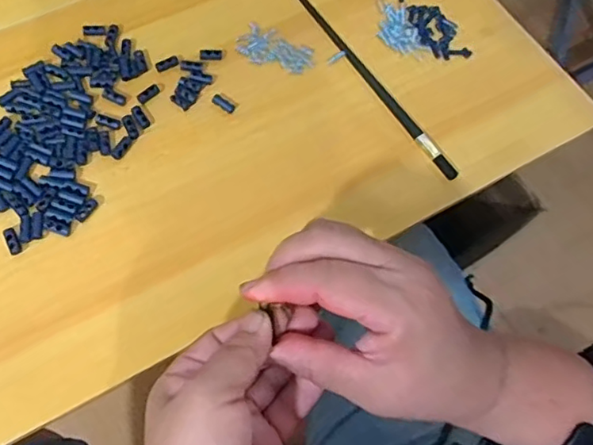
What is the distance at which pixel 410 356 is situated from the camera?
0.265m

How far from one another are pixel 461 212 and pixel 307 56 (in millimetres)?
446

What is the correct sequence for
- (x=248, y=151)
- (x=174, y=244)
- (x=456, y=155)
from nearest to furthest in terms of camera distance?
(x=174, y=244) < (x=248, y=151) < (x=456, y=155)

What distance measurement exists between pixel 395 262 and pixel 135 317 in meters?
0.171

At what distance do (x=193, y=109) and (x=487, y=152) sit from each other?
8.79 inches

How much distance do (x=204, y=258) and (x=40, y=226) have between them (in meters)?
0.113

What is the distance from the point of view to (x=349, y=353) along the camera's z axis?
0.280 meters

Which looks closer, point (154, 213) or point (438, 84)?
point (154, 213)

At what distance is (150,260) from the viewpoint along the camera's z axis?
0.365 meters

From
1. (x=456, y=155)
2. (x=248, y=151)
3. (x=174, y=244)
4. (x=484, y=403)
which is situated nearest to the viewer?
(x=484, y=403)

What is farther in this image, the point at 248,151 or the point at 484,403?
the point at 248,151

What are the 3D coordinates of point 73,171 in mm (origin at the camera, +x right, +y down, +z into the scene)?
(-157, -36, 371)

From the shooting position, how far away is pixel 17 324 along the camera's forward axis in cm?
33.0

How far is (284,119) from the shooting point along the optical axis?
429 millimetres

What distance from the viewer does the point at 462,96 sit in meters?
0.477

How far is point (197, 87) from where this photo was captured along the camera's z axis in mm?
419

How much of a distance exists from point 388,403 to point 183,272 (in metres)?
0.155

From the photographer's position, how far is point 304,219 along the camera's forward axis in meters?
0.400

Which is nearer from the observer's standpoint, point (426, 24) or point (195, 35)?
point (195, 35)

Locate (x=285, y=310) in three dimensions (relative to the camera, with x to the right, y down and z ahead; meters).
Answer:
(-0.008, 0.044, 0.290)

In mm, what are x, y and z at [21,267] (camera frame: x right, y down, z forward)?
(-181, 30, 341)

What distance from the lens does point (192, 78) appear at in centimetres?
41.9

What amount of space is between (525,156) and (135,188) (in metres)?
0.289
